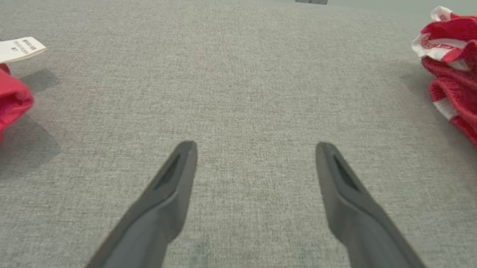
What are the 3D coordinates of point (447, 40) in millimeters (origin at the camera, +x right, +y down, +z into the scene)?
(150, -67, 203)

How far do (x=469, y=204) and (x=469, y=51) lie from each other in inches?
3.90

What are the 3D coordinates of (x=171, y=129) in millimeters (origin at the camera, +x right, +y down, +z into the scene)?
(-41, -3, 183)

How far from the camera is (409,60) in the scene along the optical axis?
0.265 meters

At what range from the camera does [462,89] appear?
0.636ft

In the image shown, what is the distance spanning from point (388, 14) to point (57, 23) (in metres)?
0.369

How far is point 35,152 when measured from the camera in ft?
0.543

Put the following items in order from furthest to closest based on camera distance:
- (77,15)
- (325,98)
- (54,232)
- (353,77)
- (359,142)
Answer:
(77,15), (353,77), (325,98), (359,142), (54,232)

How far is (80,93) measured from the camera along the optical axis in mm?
201

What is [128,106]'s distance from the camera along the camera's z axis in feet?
0.640

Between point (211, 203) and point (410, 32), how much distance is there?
11.97 inches

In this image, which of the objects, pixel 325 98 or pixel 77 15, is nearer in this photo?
pixel 325 98

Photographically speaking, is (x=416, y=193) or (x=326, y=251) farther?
(x=416, y=193)

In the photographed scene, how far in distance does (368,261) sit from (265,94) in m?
0.160

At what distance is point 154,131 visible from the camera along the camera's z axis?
183 millimetres

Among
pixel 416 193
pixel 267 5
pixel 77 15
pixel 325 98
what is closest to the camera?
pixel 416 193

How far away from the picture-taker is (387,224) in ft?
0.231

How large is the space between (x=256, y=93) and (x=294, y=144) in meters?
0.052

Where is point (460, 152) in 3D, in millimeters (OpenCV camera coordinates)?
(148, 12, 188)

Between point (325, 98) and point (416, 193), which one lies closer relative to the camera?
point (416, 193)

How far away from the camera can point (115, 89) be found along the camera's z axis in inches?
8.13

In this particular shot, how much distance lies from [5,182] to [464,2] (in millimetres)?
910

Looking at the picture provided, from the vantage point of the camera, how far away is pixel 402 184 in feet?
0.550
